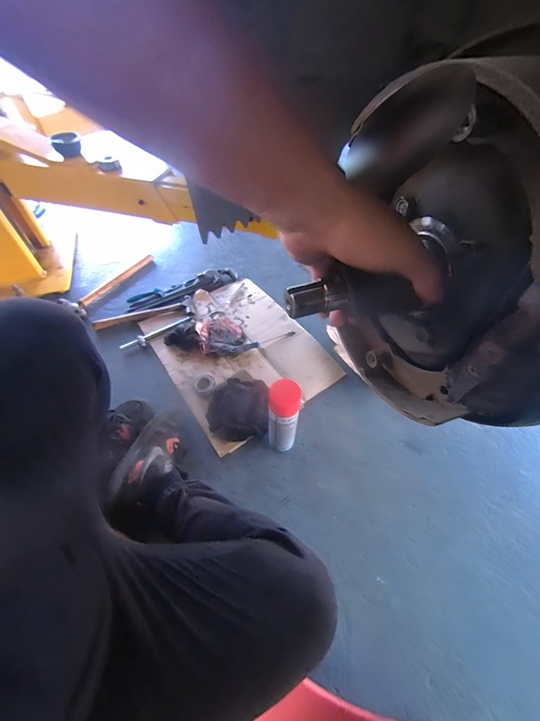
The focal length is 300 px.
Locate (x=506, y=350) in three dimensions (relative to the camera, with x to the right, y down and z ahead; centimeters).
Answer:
(15.4, -0.7, 19.5)

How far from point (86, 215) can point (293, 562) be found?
1.797 m

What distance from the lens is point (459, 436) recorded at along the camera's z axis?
779 mm

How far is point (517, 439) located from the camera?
77.1 centimetres

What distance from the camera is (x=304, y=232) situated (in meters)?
0.213

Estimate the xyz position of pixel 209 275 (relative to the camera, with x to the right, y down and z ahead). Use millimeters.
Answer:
(-231, -328, 1147)

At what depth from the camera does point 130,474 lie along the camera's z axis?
617 millimetres

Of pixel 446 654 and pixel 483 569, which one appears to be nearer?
pixel 446 654

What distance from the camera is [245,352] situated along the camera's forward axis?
0.936 m

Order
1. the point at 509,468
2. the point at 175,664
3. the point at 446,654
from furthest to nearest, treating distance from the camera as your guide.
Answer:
the point at 509,468 → the point at 446,654 → the point at 175,664

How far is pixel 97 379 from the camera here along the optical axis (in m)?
0.447

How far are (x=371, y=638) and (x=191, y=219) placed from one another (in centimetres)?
98.1

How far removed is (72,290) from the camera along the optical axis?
1.146 metres

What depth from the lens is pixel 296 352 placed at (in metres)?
0.928

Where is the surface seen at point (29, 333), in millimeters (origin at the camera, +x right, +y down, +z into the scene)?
(-317, -35, 394)

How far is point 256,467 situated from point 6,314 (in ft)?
1.874

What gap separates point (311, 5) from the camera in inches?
18.60

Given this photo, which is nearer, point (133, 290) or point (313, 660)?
point (313, 660)

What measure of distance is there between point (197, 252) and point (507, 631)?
4.781 feet

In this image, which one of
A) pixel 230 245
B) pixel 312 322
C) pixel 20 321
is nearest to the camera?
pixel 20 321

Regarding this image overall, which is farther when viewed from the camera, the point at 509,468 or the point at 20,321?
the point at 509,468

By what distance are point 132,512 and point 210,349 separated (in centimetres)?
48.0

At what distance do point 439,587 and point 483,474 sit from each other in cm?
28.3
